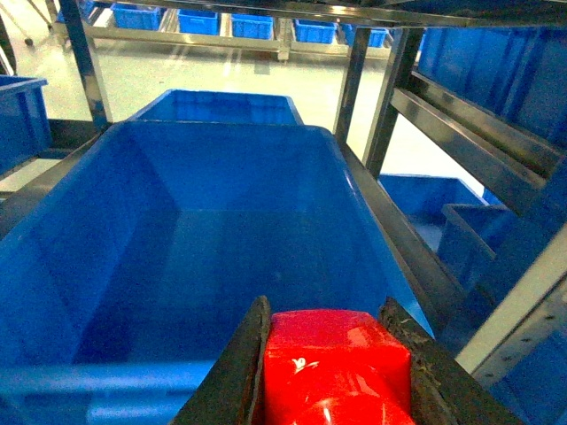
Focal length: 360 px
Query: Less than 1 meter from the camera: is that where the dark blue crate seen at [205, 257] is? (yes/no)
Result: yes
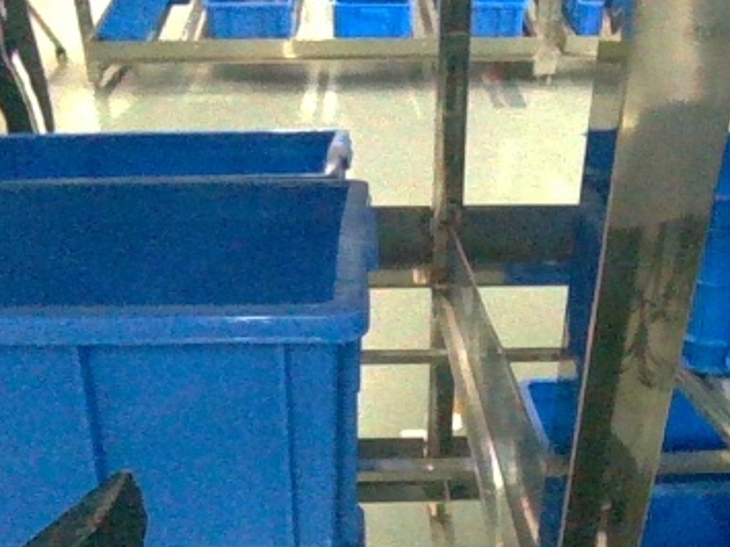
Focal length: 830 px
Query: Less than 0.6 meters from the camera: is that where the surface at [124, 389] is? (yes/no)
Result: yes
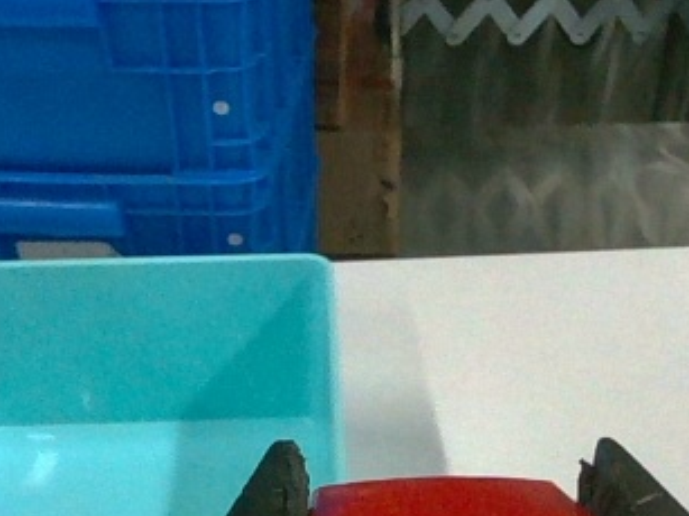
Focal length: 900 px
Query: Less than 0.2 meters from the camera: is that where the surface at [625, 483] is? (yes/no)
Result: yes
